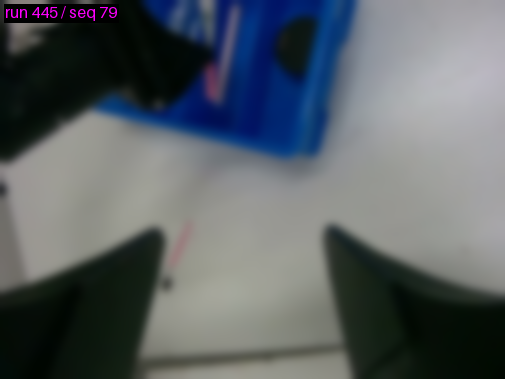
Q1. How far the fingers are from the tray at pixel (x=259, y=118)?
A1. 27.8 cm

